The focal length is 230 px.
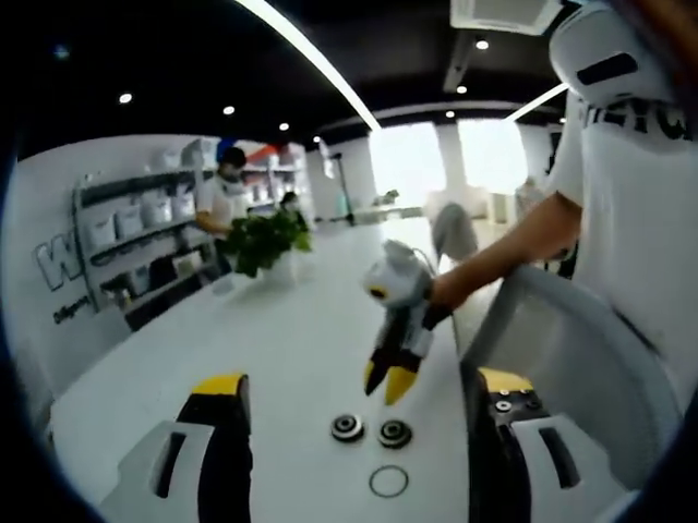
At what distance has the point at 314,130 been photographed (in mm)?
4231

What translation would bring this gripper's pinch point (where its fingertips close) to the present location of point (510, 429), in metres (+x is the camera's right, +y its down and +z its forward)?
(0.047, -0.005, -0.067)

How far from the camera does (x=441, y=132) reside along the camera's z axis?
13.830 ft

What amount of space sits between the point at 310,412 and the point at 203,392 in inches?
10.99

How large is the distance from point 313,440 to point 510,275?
1.187ft

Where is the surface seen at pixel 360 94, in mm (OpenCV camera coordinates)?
(75, -3324, 3539)

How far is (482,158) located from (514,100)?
1.584 metres

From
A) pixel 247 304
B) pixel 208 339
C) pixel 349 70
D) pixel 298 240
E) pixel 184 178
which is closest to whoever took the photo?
pixel 208 339

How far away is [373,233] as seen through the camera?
1.563 metres

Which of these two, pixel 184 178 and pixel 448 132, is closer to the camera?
pixel 184 178

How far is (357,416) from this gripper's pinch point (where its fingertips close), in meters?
0.206

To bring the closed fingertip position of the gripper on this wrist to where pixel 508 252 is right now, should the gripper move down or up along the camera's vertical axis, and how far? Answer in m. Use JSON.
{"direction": "up", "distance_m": 0.080}

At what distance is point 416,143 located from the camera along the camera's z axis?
4470 mm

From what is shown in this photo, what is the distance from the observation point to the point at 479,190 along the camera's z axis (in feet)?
14.248

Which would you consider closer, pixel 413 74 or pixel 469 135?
pixel 413 74

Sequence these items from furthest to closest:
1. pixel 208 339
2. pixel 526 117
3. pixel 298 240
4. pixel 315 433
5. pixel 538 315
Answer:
pixel 526 117 > pixel 298 240 > pixel 208 339 > pixel 315 433 > pixel 538 315

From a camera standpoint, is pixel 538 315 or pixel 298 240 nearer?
pixel 538 315

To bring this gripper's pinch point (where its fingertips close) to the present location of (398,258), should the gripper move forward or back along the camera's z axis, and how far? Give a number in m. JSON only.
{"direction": "forward", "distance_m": 0.160}

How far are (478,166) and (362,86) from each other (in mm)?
2899

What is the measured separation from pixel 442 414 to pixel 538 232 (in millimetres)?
276

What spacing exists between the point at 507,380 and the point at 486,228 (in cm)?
477.4

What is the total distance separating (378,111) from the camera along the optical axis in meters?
3.813

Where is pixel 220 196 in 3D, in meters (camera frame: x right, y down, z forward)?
(-0.923, -0.484, 1.332)

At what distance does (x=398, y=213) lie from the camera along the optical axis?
322.1cm

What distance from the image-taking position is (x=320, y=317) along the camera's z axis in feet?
1.952

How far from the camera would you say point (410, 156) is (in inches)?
181.08

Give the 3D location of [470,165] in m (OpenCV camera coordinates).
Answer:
(2.469, -2.224, 4.238)
